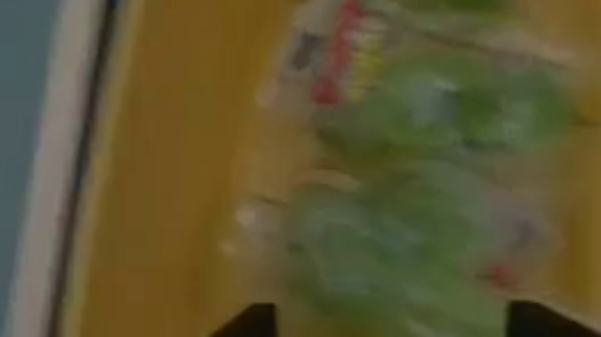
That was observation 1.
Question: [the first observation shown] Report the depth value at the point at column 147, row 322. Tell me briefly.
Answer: That's 15.2 centimeters.

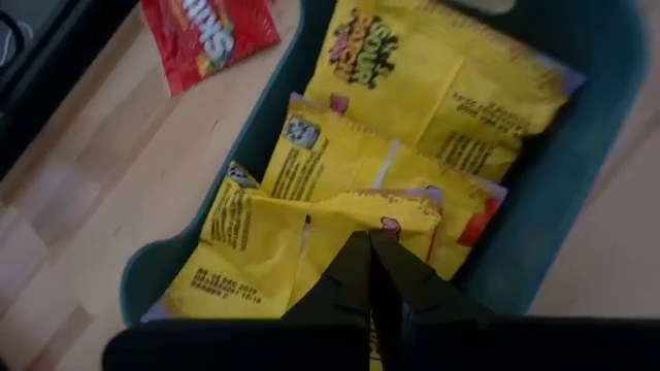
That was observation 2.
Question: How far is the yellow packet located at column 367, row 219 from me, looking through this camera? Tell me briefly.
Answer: Depth: 10.3 centimeters.

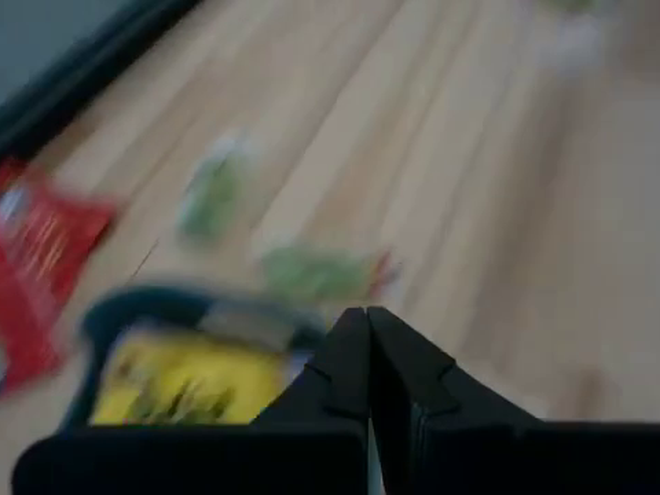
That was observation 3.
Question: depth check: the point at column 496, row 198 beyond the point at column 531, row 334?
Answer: yes

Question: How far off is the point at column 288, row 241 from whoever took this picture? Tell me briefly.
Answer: 23.2 centimeters from the camera.

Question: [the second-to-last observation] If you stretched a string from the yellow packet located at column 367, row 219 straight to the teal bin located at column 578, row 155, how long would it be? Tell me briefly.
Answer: Just about 5.9 centimeters.

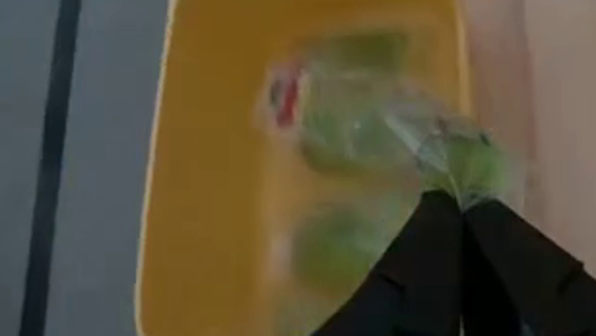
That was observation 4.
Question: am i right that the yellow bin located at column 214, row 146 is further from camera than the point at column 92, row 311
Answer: no

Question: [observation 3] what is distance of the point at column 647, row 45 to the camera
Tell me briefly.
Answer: I'd say 34.8 centimeters.

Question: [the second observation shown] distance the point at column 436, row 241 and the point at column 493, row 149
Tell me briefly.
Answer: About 3.5 centimeters apart.

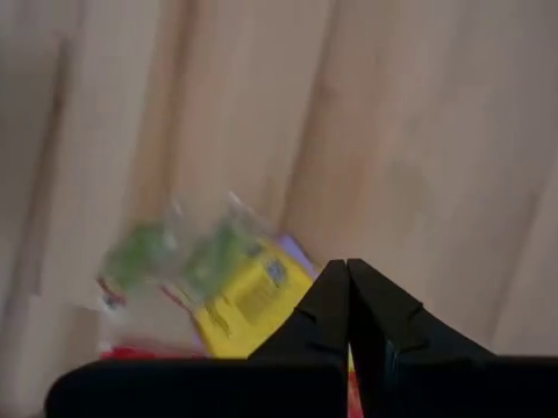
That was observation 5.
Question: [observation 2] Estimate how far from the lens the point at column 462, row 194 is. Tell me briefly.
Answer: Estimated at 10.4 centimeters.

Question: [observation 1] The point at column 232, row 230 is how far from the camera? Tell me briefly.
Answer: About 17.9 centimeters from the camera.

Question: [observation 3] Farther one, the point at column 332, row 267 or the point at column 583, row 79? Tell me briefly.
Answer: I'd go with the point at column 583, row 79.

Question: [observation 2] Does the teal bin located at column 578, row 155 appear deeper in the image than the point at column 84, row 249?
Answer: no

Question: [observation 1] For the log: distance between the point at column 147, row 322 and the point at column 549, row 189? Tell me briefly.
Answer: About 8.6 centimeters, straight-line.

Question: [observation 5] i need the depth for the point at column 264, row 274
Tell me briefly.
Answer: Its depth is about 20.8 centimeters.

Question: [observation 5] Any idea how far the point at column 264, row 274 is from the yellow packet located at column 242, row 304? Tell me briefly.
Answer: Just about 2.0 centimeters.

